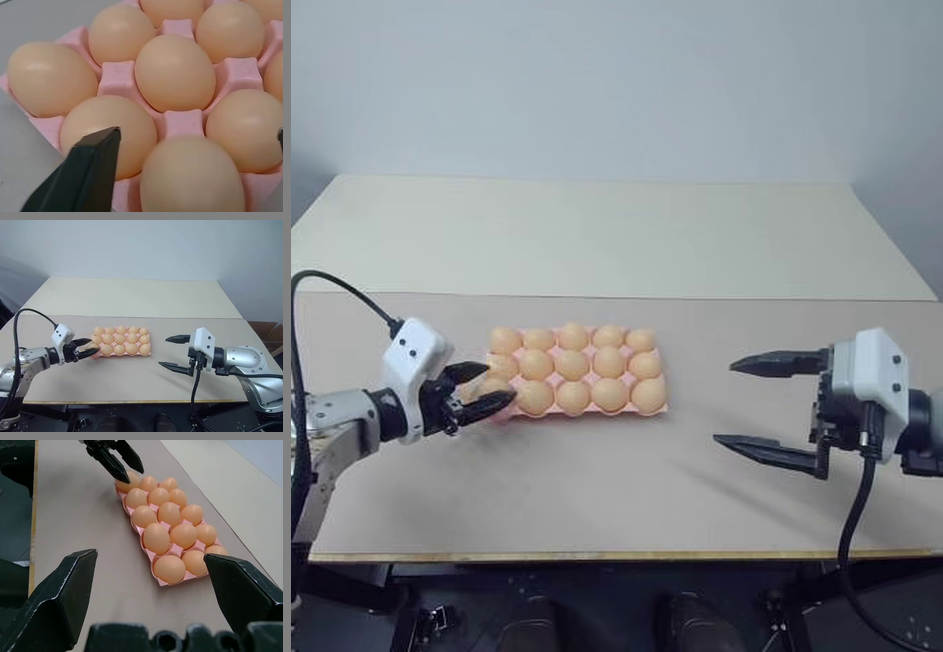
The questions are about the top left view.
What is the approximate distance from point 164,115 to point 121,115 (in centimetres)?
2.1

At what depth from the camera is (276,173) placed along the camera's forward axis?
11.7 centimetres

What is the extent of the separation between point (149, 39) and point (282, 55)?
0.223ft

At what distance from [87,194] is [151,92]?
0.075 m

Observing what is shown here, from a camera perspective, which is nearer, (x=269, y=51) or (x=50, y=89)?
(x=50, y=89)

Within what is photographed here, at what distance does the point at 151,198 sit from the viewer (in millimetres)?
100

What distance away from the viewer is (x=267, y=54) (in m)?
0.162

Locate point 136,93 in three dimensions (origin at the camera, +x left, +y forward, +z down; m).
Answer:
(0.002, 0.141, -0.006)

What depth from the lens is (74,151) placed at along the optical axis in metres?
0.080

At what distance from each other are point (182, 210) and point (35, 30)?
0.180 metres

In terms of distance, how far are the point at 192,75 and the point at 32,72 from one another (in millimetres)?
72

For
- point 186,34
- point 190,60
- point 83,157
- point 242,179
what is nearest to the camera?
point 83,157

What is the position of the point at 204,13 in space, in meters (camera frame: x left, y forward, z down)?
(-0.034, 0.159, -0.050)

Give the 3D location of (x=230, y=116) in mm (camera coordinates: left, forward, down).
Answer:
(-37, 121, 5)

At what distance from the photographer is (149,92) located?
0.450 ft

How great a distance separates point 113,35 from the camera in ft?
0.503

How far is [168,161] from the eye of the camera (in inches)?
3.99

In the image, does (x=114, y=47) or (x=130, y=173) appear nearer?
(x=130, y=173)

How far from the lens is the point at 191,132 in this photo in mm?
126

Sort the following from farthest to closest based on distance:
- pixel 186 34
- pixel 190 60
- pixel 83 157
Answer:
pixel 186 34, pixel 190 60, pixel 83 157

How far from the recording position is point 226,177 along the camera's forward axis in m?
0.098

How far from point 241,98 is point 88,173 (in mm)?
79

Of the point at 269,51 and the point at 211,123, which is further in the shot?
the point at 269,51
